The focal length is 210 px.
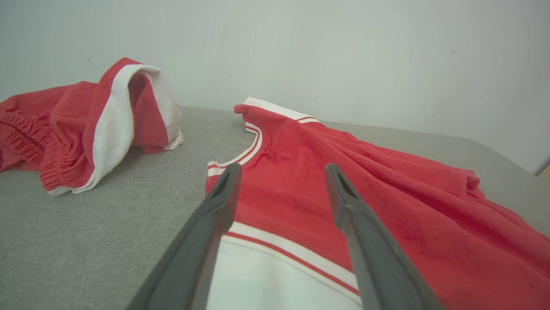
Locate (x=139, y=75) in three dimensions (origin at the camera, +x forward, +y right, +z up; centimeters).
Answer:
(20.2, -13.0, 7.2)

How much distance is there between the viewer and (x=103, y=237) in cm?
16.9

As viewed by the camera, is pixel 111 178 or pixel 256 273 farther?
pixel 111 178

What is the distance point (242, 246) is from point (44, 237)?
16.0cm

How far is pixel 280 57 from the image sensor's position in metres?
0.55

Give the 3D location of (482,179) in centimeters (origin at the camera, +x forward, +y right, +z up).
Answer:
(34.6, 35.7, -5.1)

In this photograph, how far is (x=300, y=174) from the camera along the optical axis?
246 mm

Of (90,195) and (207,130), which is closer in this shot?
(90,195)

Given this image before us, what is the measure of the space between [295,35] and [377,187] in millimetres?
444

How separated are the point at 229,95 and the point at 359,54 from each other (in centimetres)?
37.1

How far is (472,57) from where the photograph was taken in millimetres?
615

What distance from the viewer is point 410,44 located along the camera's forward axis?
0.57m

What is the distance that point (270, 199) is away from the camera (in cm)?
21.2

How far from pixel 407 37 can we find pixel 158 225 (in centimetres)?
70.5

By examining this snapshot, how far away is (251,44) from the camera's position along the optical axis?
0.52 metres

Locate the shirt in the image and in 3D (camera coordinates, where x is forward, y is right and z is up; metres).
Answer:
(298, 195), at (0.218, 0.026, -0.048)

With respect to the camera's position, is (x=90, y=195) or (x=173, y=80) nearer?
(x=90, y=195)

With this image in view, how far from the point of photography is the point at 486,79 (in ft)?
2.17
